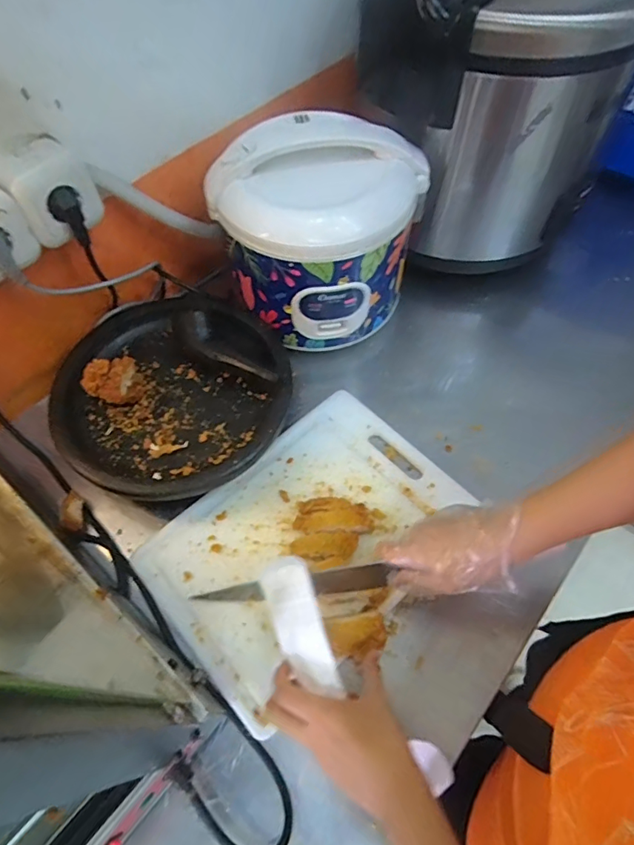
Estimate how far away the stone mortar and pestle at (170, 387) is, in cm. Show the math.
Edges: (48, 397), (291, 397)
Physical size: about 31.2 cm
Apparent size = 291 - 48 = 243 px
Focal length: about 480 px
Depth = focal length * physical size / apparent size = 480 * 31.2 / 243 = 61.6 cm
